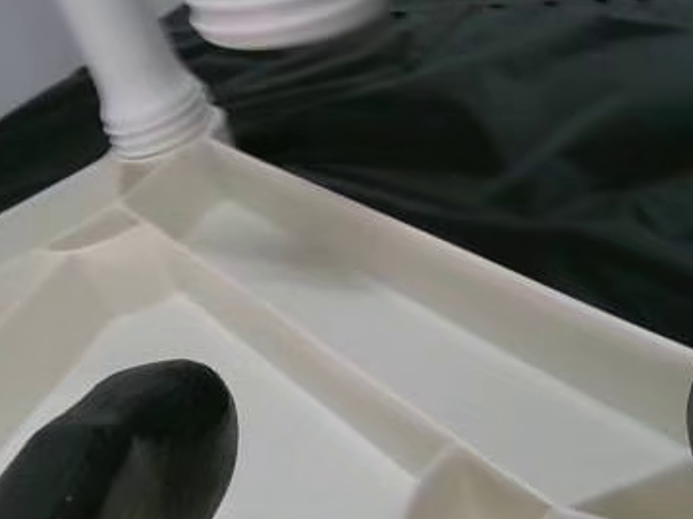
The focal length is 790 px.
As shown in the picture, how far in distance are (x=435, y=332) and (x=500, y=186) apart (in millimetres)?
96

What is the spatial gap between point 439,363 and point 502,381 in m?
0.020

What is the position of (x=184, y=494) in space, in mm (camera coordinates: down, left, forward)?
(25, 17, 84)

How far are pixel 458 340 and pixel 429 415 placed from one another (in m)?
0.029

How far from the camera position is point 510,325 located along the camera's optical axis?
204 millimetres

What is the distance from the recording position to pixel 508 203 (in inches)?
11.26

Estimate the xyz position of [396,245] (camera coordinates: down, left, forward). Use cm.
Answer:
(-0.4, -1.5, 24.0)

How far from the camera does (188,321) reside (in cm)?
26.2

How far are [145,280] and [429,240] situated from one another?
0.109 meters

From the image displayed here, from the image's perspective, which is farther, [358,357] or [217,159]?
[217,159]

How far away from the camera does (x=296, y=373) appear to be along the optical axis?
0.216 metres

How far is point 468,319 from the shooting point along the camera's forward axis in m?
0.217

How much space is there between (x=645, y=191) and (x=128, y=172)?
19.7 cm

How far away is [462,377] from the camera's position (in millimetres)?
203

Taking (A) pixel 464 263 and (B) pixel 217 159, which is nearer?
(A) pixel 464 263

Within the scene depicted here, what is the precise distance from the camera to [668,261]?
0.779ft

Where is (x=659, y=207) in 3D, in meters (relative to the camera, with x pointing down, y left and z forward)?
(-0.018, -0.106, 0.263)

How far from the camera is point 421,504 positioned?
0.525 ft

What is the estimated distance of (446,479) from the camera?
6.47 inches

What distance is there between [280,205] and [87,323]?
7.9 cm

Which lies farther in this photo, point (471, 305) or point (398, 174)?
point (398, 174)
